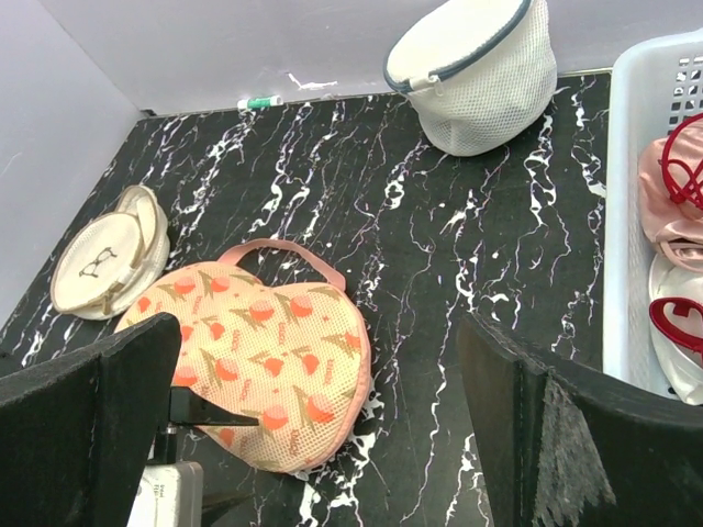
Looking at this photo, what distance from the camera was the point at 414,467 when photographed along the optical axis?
15.47 inches

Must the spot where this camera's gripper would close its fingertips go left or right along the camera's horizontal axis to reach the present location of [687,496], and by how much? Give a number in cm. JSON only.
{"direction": "right", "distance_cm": 5.2}

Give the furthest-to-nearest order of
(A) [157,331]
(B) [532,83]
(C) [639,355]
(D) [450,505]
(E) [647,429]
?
(B) [532,83]
(D) [450,505]
(C) [639,355]
(A) [157,331]
(E) [647,429]

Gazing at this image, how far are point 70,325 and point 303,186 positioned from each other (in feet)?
1.227

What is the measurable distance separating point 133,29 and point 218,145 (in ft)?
0.753

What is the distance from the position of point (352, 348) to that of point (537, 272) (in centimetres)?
18.9

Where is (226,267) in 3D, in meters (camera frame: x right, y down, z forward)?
(-0.142, 0.004, 0.539)

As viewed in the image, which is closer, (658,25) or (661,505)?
(661,505)

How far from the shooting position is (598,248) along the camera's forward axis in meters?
0.438

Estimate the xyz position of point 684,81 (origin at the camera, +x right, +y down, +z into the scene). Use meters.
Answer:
(0.289, -0.158, 0.415)

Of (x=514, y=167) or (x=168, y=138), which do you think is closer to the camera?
(x=514, y=167)

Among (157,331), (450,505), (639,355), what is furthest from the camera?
(450,505)

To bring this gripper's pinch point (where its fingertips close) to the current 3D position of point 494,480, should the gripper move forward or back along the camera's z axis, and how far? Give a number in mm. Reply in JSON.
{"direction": "back", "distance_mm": 32}

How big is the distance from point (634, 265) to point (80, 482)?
34.9 cm

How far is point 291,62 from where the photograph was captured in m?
0.712

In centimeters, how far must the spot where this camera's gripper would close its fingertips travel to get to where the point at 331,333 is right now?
28.1

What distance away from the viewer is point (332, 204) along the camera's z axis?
1.935 ft

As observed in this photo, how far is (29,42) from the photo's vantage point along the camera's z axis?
73.9 cm

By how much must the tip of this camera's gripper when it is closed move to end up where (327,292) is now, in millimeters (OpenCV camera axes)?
(-12, 9, 302)

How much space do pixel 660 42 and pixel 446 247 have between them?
254 mm

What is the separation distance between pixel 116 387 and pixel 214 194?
24.13 inches

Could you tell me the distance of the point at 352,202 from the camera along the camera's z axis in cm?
58.1

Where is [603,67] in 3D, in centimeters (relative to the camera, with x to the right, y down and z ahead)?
(30.1, -23.4, 57.1)

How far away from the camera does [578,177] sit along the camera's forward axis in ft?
1.597

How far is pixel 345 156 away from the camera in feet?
2.064

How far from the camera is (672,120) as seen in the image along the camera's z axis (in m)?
0.439
